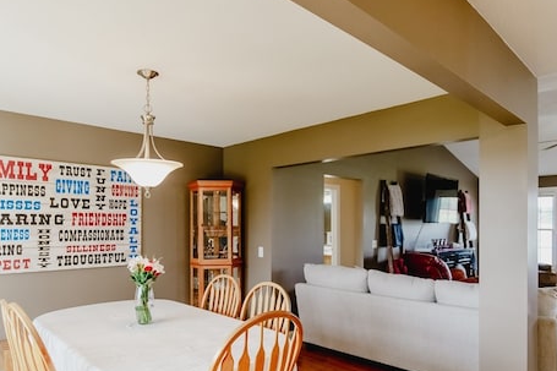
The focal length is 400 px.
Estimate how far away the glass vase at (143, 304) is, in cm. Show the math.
Edge pixels: (144, 284), (143, 324)
Physical size ~ 25.1 cm
Size in pixels = sqrt((144 - 143)**2 + (324 - 284)**2) = 40 px
Distance = focal length * physical size / size in pixels = 400 * 25.1 / 40 = 251.0 cm
